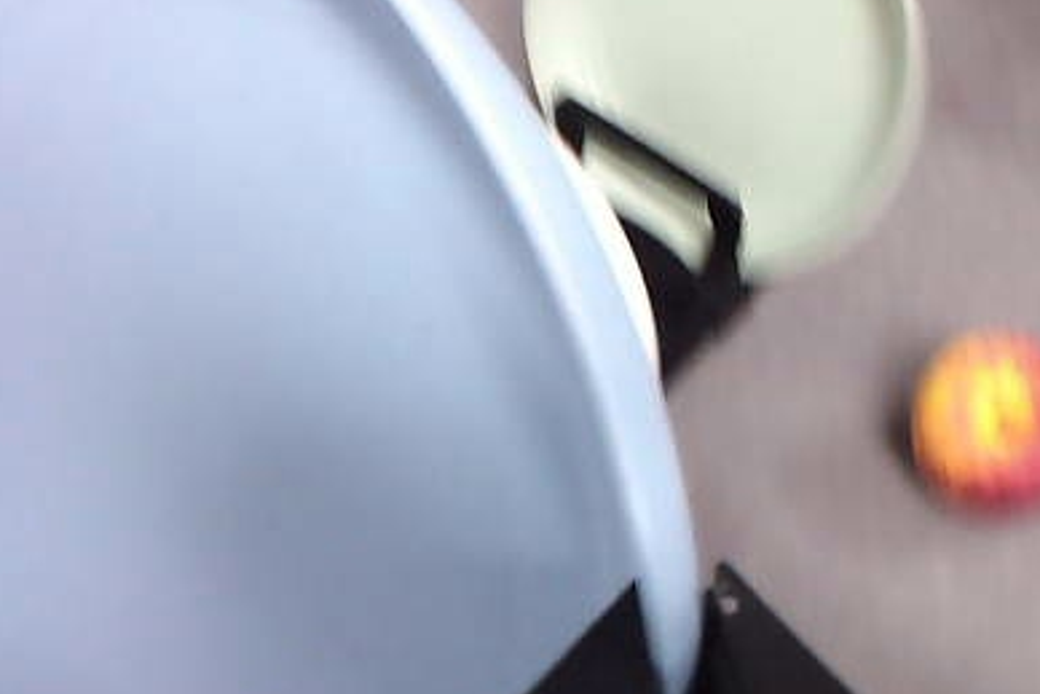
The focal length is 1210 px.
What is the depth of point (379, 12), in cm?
12.7
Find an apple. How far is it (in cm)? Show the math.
Location: (1003, 419)
Edge pixels: (1001, 330), (1001, 510)
Span in pixels = 510 - 330 = 180 px
True span ≈ 7.3 cm
Distance from the camera = focal length × true span / span in pixels = 1210 × 7.3 / 180 = 49.1 cm
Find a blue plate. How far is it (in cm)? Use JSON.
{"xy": [188, 333], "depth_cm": 16.9}
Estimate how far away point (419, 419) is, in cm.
14.8
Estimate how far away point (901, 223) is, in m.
0.59
